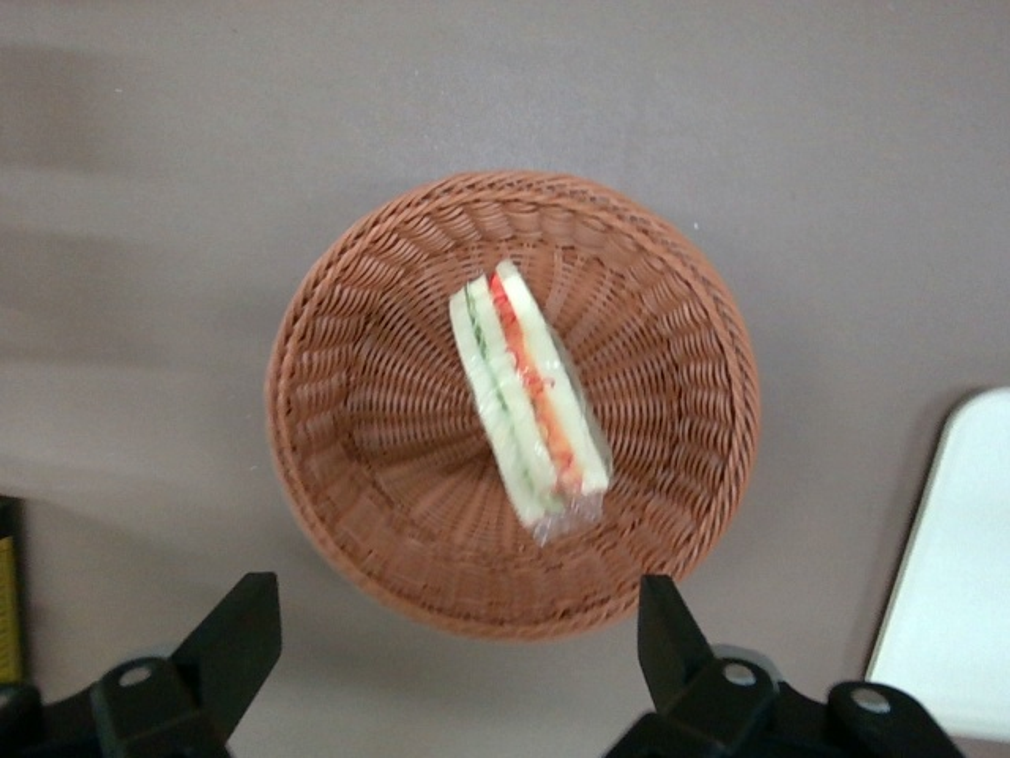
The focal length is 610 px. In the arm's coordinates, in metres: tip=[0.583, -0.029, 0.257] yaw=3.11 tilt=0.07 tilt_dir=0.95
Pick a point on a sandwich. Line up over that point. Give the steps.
Sandwich: at (526, 395)
Spot straight below the gripper: (495, 423)
Error right in the picture: about 0.016 m
Error up in the picture: about 0.013 m
Picture right, in the arm's axes = (cos(yaw), sin(yaw)) = (cos(3.11), sin(3.11)) = (-1.000, 0.032)
Picture up, in the arm's axes = (-sin(yaw), cos(yaw)) = (-0.032, -1.000)
Move = error right * picture right + error up * picture up = 0.016 * (-1.000, 0.032) + 0.013 * (-0.032, -1.000) = (-0.016, -0.012) m
Target = tip + move = (0.583, -0.029) + (-0.016, -0.012) = (0.567, -0.041) m
Distance to move = sqrt((-0.016)^2 + (-0.012)^2) = 0.02000 m
Lined up before the move (within 0.02 m)? 0.02000 >= 0.02, so no
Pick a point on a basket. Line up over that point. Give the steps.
Basket: at (365, 412)
Spot straight below the gripper: (495, 423)
Error right in the picture: about -0.093 m
Error up in the picture: about -0.020 m
Picture right, in the arm's axes = (cos(yaw), sin(yaw)) = (cos(3.11), sin(3.11)) = (-1.000, 0.032)
Picture up, in the arm's axes = (-sin(yaw), cos(yaw)) = (-0.032, -1.000)
Move = error right * picture right + error up * picture up = -0.093 * (-1.000, 0.032) + (-0.020) * (-0.032, -1.000) = (0.094, 0.017) m
Target = tip + move = (0.583, -0.029) + (0.094, 0.017) = (0.677, -0.012) m
Distance to move = sqrt(0.094^2 + 0.017^2) = 0.096 m
Lined up before the move (within 0.02 m)? 0.096 >= 0.02, so no
